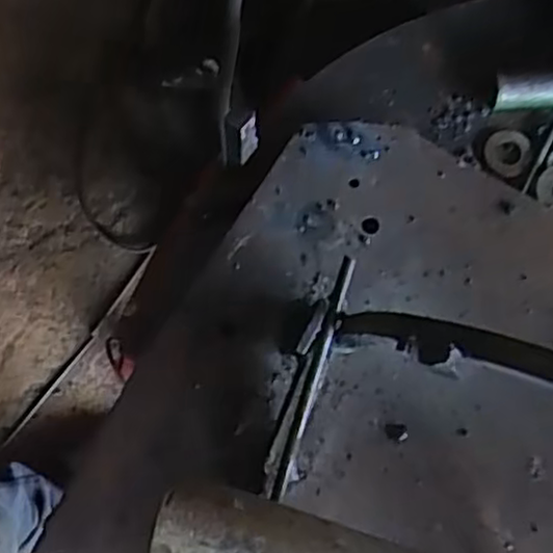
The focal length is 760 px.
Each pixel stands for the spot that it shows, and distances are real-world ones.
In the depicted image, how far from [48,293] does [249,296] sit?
89.6 centimetres

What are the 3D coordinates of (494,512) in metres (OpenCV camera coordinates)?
(0.089, 0.097, 0.318)

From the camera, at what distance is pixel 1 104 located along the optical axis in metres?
1.235

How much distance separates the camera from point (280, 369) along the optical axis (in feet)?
1.074

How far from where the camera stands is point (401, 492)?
1.048ft

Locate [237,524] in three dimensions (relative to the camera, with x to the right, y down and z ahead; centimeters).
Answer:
(-1.3, 8.5, 26.2)

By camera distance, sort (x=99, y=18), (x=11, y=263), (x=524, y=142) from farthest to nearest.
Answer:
(x=99, y=18) → (x=11, y=263) → (x=524, y=142)

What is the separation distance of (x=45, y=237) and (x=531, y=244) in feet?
3.147

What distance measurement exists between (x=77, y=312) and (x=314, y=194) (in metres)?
0.876

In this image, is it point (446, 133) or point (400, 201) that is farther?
point (446, 133)

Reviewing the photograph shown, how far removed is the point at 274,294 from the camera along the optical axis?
0.337 m

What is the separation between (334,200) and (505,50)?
0.451 feet

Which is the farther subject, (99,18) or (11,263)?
(99,18)

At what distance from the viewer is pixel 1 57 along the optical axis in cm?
135.1

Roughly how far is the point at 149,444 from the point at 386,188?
15.4 centimetres

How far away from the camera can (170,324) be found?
0.336 meters

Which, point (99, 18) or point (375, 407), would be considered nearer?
point (375, 407)

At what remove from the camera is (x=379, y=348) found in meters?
0.329

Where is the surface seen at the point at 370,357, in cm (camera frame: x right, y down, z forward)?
(4.0, 3.4, 32.9)

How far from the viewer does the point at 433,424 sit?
12.78 inches

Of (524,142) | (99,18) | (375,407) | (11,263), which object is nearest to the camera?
(375,407)

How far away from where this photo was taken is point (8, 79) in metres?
1.327
